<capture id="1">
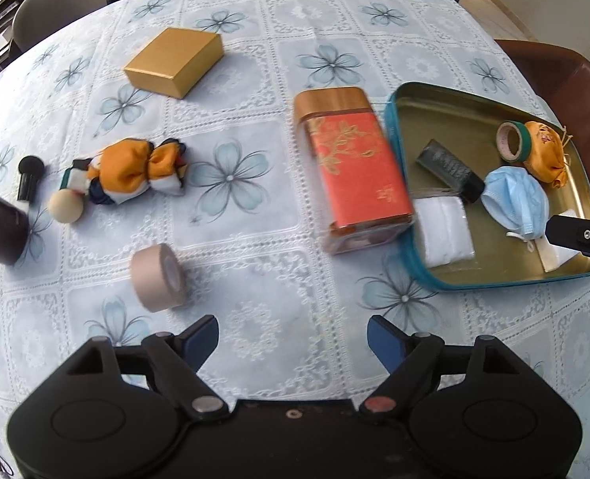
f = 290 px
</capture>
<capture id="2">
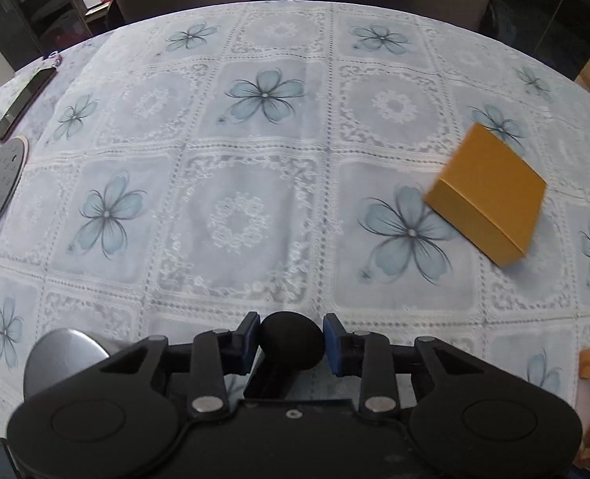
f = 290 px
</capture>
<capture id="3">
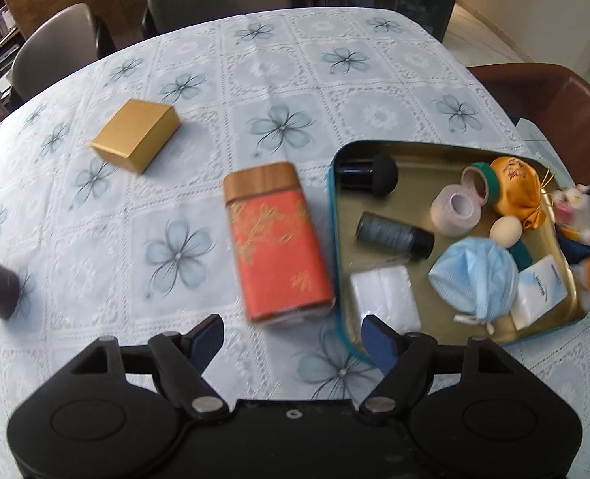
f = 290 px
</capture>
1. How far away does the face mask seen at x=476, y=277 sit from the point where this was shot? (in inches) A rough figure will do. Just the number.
9
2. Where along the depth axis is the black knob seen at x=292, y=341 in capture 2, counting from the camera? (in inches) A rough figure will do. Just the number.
6
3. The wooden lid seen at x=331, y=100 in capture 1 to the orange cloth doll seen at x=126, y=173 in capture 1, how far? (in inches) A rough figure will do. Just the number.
7
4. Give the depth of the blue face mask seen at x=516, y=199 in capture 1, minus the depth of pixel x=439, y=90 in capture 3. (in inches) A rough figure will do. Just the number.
-5
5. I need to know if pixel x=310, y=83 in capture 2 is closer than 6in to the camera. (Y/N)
N.
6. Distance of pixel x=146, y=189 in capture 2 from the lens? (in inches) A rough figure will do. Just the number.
9
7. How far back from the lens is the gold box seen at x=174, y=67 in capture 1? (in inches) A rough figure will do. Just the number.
10
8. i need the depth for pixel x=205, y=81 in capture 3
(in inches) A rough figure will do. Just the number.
15
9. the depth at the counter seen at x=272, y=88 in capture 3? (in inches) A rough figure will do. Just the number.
14
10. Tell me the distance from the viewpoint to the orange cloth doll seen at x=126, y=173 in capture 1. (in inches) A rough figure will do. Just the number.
9
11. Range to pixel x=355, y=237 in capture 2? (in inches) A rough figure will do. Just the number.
8
